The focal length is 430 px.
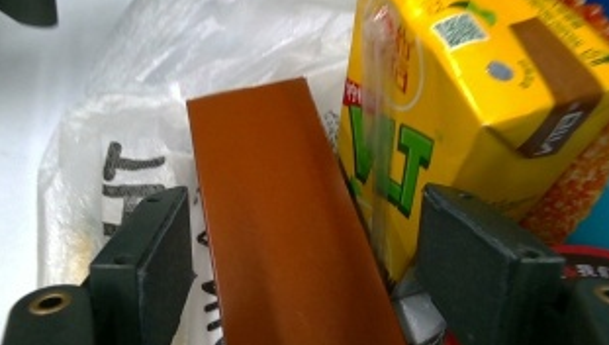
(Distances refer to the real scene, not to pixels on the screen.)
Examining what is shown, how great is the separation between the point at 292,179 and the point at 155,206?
6.6 cm

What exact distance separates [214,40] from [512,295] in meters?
0.162

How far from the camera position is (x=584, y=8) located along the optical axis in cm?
11.7

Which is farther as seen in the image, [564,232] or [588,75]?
[564,232]

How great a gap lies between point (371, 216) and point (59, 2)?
0.267 m

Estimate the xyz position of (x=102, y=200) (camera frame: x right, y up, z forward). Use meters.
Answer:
(-0.079, -0.011, 0.160)

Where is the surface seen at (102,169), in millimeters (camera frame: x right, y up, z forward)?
(-82, 1, 166)

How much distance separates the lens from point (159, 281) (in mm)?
72

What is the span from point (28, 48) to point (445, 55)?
0.874ft

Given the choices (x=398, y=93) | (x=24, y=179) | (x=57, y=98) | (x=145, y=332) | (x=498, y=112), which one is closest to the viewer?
(x=145, y=332)

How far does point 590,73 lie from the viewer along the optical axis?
0.318 feet

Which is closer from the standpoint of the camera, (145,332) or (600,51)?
(145,332)

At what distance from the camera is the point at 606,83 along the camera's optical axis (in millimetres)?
96

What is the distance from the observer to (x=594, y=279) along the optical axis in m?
0.069

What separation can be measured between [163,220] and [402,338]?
0.073 meters

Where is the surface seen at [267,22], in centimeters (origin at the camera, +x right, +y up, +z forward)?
(-1.6, 6.4, 18.2)

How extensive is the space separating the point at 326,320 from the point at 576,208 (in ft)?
0.260

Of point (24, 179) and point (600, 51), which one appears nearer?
point (600, 51)

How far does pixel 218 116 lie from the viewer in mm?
159

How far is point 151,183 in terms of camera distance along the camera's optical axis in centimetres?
17.0

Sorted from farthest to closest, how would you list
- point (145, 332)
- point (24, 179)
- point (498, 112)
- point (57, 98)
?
point (57, 98), point (24, 179), point (498, 112), point (145, 332)

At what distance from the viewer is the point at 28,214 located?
194 mm

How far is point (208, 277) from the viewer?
0.578ft
